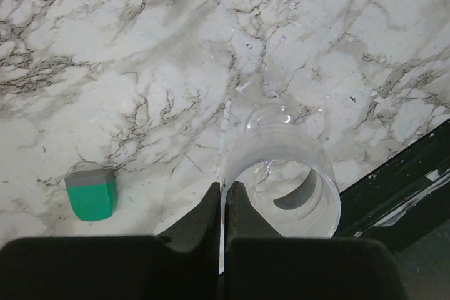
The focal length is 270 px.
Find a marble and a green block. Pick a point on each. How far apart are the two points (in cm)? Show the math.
Marble: pixel (122, 84), depth ≈ 27.8 cm
Green block: pixel (90, 184), depth ≈ 27.5 cm
Difference in the image plane ≈ 10.8 cm
Depth difference = 27.8 - 27.5 = 0.3 cm
Straight-line distance = √(difference in the image plane² + depth difference²) = √(10.8² + 0.3²) = 10.8 cm
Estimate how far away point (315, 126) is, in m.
0.313
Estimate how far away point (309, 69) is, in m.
0.298
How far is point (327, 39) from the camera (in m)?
0.293
